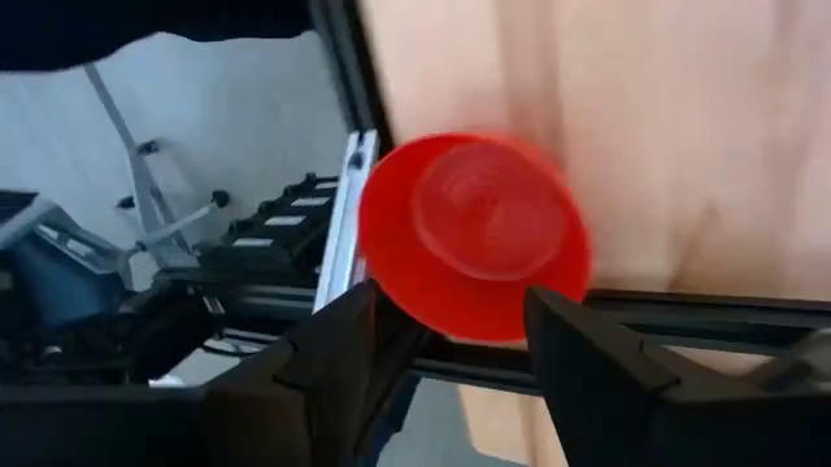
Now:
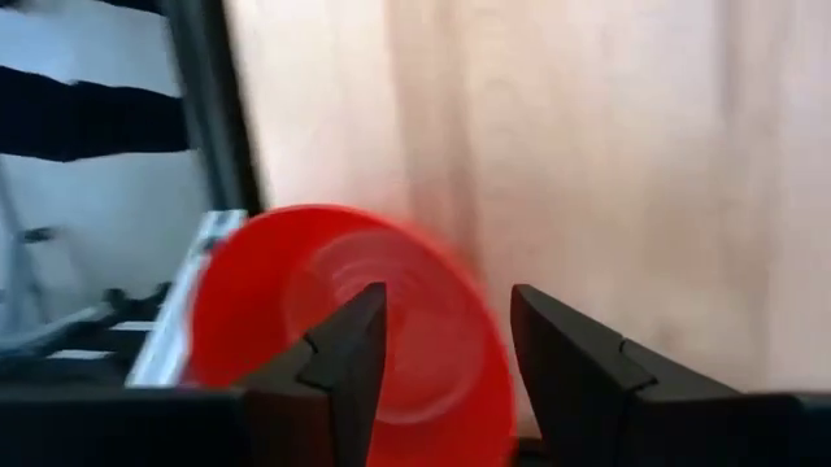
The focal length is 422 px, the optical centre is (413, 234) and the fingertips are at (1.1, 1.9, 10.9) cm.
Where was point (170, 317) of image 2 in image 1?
[341, 218]
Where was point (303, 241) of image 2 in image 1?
[424, 160]
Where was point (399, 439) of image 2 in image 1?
[496, 291]
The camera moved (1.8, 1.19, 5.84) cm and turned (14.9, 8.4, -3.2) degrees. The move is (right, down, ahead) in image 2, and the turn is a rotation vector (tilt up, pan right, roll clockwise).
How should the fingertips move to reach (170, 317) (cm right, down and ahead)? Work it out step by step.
Match in image 1: (341, 218)
Lens distortion: small
Corrected for the turn = (341, 218) rotated by (-14.9, -8.4, 3.2) degrees = (270, 325)
Parallax in x = 270 - 170 = 100 px
Pixels from centre = 270 - 413 = -143 px
Depth = (focal length × move right - pixels from centre × move ahead) / parallax = (422 × 1.8 - (-143) × 5.84) / 100 = (759.6 - (-835.12)) / 100 = 1594.72 / 100 = 15.9 cm
Right of the camera = (x - centre x) × depth / focal length = (170 - 413) × 15.9 / 422 = -9.2 cm
Down from the camera = (y - centre y) × depth / focal length = (317 - 234) × 15.9 / 422 = 3.1 cm
Offset = (right, down, depth) - fingertips = (-9.2, 3.1, 15.9) - (1.1, 1.9, 10.9) = (-10.3, 1.2, 5.0) cm
If I closed now, would that point be between the fingertips? no
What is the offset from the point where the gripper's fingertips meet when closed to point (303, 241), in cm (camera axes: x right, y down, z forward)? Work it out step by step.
Match in image 1: (424, 160)
Lens distortion: small
Corrected for the turn = (424, 160) rotated by (-14.9, -8.4, 3.2) degrees = (363, 270)
Parallax in x = 363 - 303 = 60 px
Pixels from centre = 363 - 413 = -50 px
Depth = (focal length × move right - pixels from centre × move ahead) / parallax = (422 × 1.8 - (-50) × 5.84) / 60 = (759.6 - (-292)) / 60 = 1051.6 / 60 = 17.5 cm
Right of the camera = (x - centre x) × depth / focal length = (303 - 413) × 17.5 / 422 = -4.6 cm
Down from the camera = (y - centre y) × depth / focal length = (241 - 234) × 17.5 / 422 = 0.3 cm
Offset = (right, down, depth) - fingertips = (-4.6, 0.3, 17.5) - (1.1, 1.9, 10.9) = (-5.7, -1.6, 6.6) cm
If I closed now, would that point be between the fingertips? no
